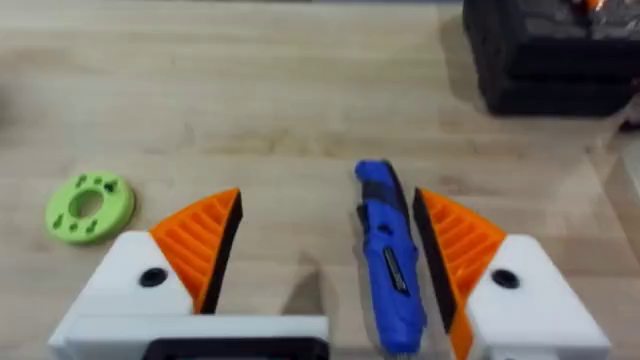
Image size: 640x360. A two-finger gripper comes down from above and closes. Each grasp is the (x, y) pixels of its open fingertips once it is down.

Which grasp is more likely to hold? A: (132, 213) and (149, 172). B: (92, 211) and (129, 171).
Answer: B

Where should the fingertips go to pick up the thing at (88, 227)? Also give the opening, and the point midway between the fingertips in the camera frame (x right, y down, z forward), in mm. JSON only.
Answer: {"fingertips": [[107, 245], [123, 174]], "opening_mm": 90, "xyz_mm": [-242, 39, 424]}

